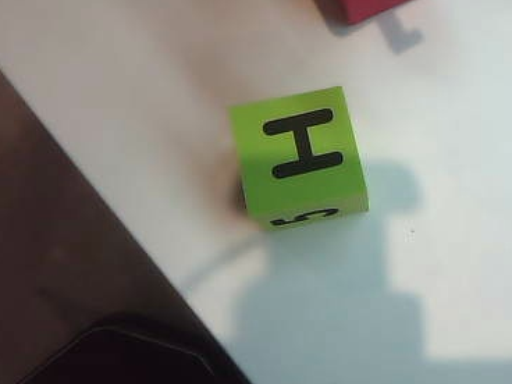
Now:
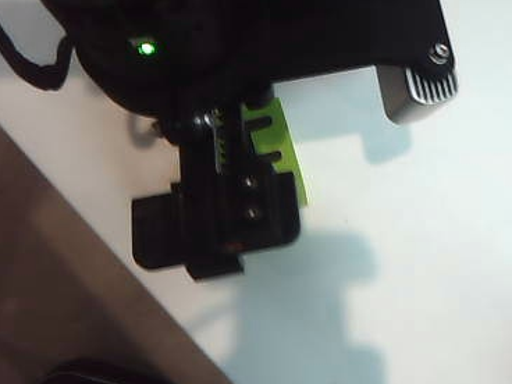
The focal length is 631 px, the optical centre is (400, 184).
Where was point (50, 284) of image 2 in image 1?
[96, 235]
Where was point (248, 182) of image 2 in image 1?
moved
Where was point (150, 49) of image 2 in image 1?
moved
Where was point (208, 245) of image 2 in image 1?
moved
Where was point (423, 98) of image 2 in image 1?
moved
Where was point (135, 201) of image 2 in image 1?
moved
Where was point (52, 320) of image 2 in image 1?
[97, 271]
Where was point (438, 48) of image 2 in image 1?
moved
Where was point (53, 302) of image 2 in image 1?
[98, 253]
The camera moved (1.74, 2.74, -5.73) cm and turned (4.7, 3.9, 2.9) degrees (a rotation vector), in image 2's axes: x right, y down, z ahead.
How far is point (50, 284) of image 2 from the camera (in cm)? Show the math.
Match in image 1: (96, 235)
Lens distortion: small
With the camera's turn undone = (96, 235) rotated by (-4.7, -3.9, -2.9) degrees = (42, 308)
Shift in y = 308 - 284 = 24 px
Pixels from centre = 308 - 184 = 124 px
Depth = (focal length * move down - pixels from centre * move ahead) / shift = (631 * 2.74 - 124 * (-5.73)) / 24 = (1728.94 - (-710.52)) / 24 = 2439.46 / 24 = 101.6 cm
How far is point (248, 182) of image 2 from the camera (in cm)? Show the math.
Match in image 1: it moved, so can't triangulate
Depth by eye ≈ 21.3 cm
